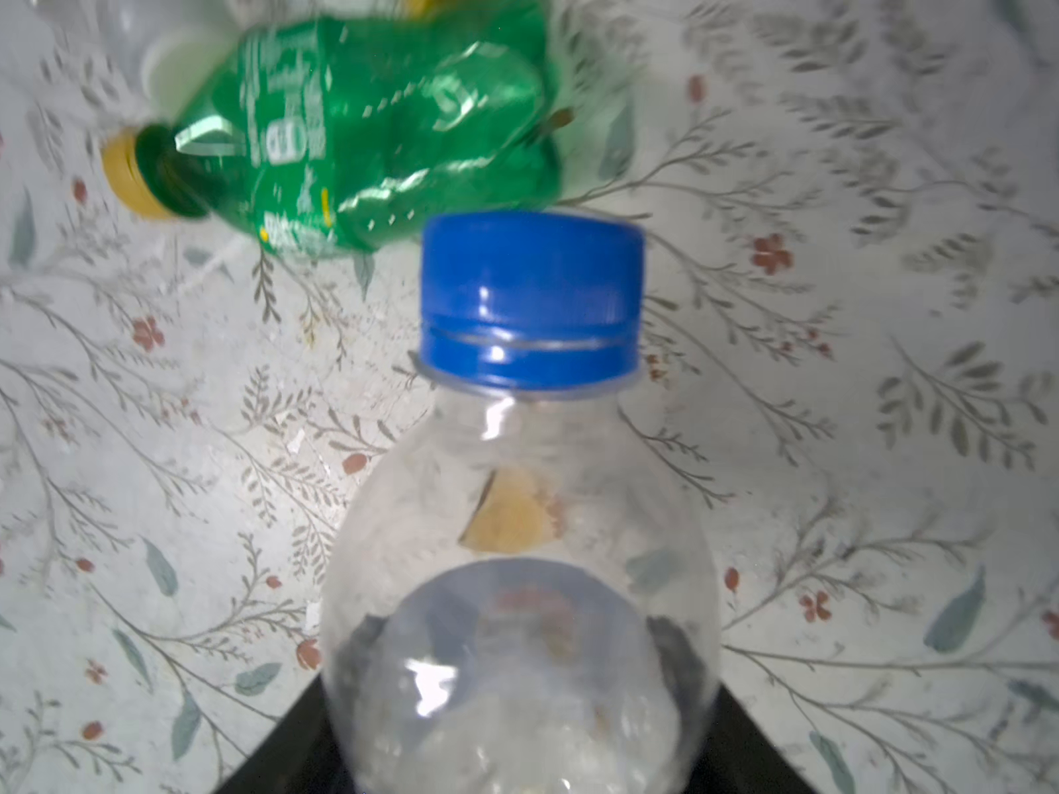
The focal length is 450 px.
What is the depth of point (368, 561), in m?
0.07
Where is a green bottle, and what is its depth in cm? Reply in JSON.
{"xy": [353, 128], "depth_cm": 13.3}
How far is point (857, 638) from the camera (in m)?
0.17
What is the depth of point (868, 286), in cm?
16.5
